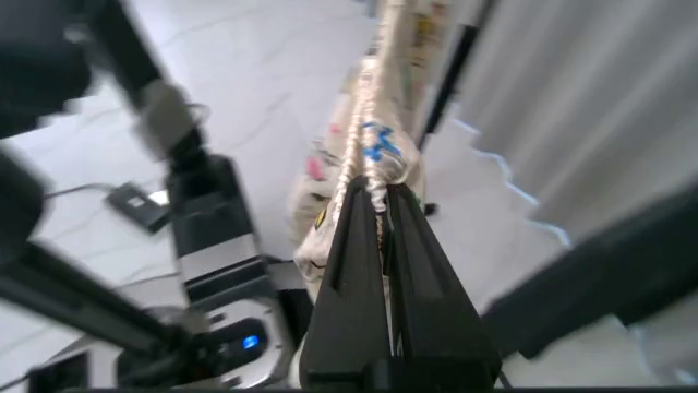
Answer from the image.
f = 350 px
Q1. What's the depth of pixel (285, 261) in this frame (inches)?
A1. It's roughly 45.0 in from the lens.

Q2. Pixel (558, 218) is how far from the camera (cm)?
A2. Roughly 133.1 cm.

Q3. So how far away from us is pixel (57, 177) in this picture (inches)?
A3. Its depth is about 47.8 in.

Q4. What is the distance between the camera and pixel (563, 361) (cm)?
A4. Its depth is about 105.8 cm.

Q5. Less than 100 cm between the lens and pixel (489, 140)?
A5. no

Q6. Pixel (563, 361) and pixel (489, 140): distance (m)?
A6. Looks like 0.900 m.

